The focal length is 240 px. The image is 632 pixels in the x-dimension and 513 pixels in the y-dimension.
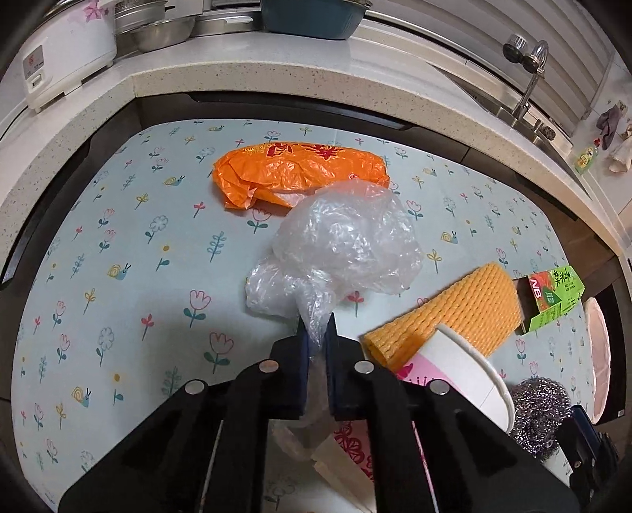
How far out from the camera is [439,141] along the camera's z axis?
0.28 m

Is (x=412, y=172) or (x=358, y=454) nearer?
(x=358, y=454)

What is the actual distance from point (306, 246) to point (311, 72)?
229 millimetres

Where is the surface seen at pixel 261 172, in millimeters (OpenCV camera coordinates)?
(-38, -58, 158)

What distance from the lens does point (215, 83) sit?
0.735 feet

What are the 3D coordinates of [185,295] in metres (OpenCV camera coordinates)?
(-0.083, 0.025, 0.136)

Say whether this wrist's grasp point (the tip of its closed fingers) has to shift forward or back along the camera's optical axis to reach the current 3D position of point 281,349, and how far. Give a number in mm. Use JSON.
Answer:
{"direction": "back", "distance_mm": 39}

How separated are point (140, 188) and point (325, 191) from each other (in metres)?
0.18

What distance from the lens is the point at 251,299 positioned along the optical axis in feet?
0.42

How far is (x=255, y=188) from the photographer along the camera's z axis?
161 millimetres

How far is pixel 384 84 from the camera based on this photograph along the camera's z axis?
0.22m

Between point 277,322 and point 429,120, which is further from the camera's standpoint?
point 429,120

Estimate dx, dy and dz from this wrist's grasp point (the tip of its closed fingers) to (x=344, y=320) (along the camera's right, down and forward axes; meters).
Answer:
(0.017, 0.005, 0.013)

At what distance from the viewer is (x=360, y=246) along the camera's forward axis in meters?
0.11

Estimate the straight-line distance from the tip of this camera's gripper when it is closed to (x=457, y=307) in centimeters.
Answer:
9.0

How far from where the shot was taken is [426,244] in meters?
0.19

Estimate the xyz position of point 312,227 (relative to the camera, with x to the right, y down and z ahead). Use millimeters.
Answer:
(-2, -13, 111)

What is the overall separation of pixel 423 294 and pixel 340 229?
9.2 centimetres

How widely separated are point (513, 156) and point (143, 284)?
1.544 ft

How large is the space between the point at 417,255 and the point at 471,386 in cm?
7.5

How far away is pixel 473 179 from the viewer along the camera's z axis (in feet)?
0.87

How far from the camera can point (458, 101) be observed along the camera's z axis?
27.1cm

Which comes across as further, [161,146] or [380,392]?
[161,146]

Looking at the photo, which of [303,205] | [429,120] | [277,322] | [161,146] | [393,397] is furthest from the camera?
[429,120]

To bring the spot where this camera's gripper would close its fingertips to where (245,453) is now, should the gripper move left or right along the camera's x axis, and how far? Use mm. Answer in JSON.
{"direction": "left", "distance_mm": 17}

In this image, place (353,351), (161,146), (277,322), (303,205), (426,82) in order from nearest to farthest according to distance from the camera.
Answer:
1. (353,351)
2. (303,205)
3. (277,322)
4. (161,146)
5. (426,82)

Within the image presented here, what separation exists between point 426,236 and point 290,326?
0.439 feet
